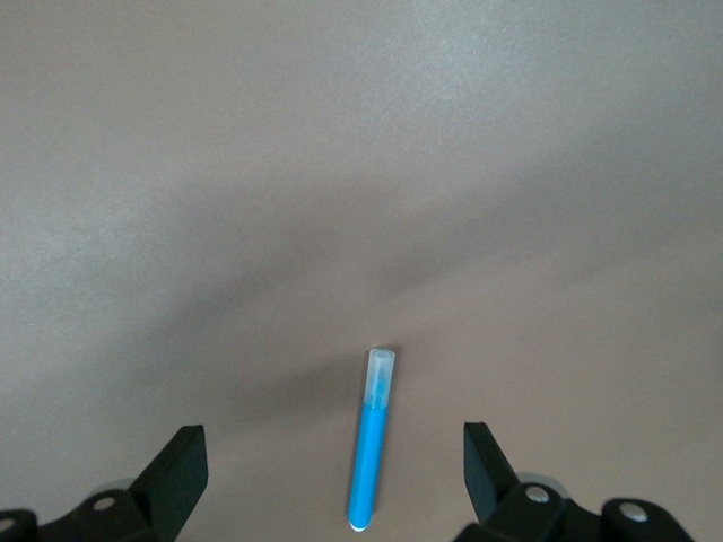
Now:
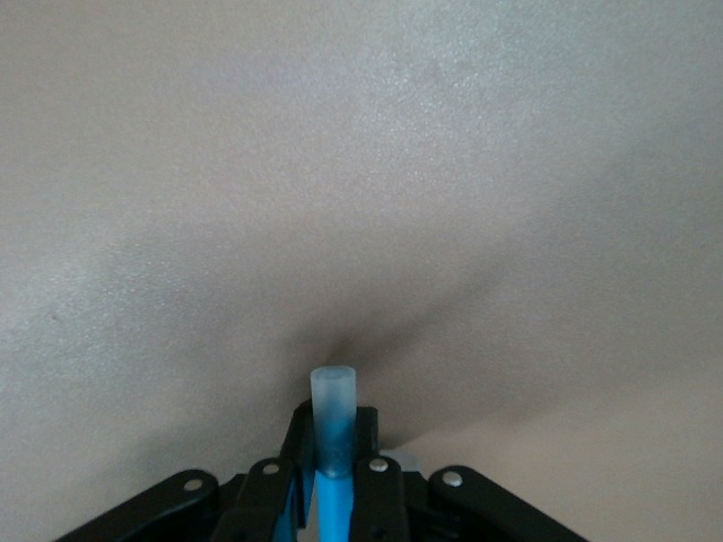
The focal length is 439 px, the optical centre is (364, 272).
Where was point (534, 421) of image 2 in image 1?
[500, 391]
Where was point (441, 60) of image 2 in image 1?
[483, 192]
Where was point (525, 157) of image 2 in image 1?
[520, 249]
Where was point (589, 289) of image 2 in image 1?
[542, 323]
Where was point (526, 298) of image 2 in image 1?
[507, 324]
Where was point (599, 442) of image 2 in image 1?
[534, 406]
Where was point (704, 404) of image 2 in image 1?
[594, 392]
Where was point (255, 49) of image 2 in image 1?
[383, 172]
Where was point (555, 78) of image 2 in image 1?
[543, 210]
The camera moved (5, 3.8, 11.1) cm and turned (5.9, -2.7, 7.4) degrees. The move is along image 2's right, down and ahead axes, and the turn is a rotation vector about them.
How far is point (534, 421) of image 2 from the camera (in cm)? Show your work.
In image 1: (500, 391)
Lens distortion: small
Corrected for the turn = (500, 391) rotated by (-5.9, 2.7, -7.4) degrees = (546, 422)
Parallax in x = 546 - 534 = 12 px
Pixels from centre = 546 - 364 = 182 px
Depth = (focal length * move right - pixels from centre * move ahead) / parallax = (439 * 5 - 182 * 11.1) / 12 = (2195 - 2020.2) / 12 = 174.8 / 12 = 14.6 cm
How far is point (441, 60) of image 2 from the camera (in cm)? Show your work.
In image 1: (483, 192)
Lens distortion: small
Corrected for the turn = (483, 192) rotated by (-5.9, 2.7, -7.4) degrees = (495, 221)
Parallax in y = 221 - 60 = 161 px
Pixels from centre = 221 - 272 = -51 px
Depth = (focal length * move down - pixels from centre * move ahead) / parallax = (439 * 3.8 - (-51) * 11.1) / 161 = (1668.2 - (-566.1)) / 161 = 2234.3 / 161 = 13.9 cm
